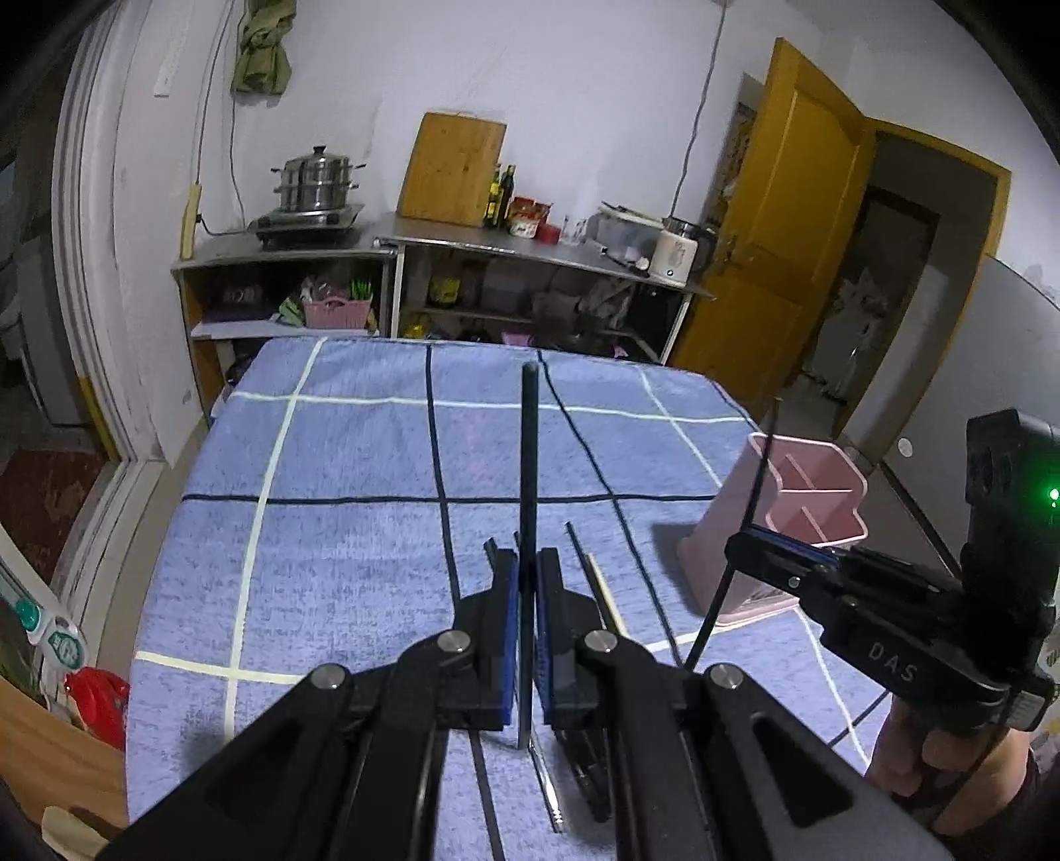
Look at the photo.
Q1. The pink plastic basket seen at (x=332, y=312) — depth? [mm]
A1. Roughly 1077 mm

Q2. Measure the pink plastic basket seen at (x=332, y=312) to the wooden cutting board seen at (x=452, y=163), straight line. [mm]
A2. Roughly 717 mm

